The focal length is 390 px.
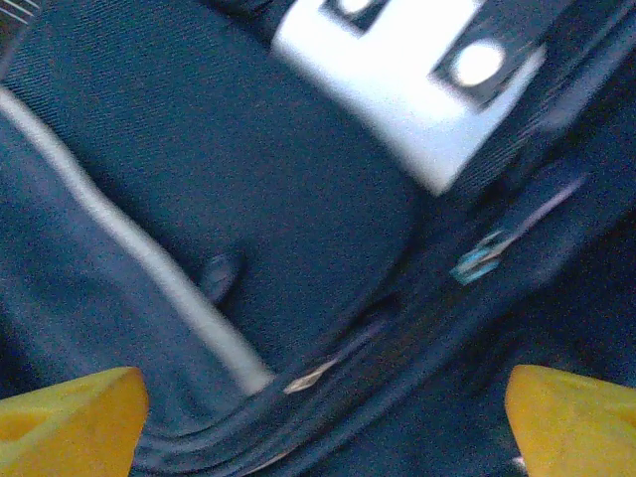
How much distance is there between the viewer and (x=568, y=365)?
0.14 meters

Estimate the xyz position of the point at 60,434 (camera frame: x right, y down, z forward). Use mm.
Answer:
(-44, 33, 65)

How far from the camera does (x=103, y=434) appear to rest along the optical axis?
7.8cm

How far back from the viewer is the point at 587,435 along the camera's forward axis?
66mm

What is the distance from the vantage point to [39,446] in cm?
6.1

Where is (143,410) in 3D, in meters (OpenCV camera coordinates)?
(-0.043, 0.041, 0.094)

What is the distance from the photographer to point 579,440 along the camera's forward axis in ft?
0.22

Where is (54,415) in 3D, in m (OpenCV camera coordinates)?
(-0.047, 0.031, 0.068)

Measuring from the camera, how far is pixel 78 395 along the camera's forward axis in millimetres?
76

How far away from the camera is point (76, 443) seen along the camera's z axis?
6.9cm

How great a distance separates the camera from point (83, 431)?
0.07m

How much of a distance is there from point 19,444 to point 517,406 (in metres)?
0.10

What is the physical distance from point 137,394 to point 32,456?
0.03 metres

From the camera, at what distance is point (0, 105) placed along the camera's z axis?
0.20m
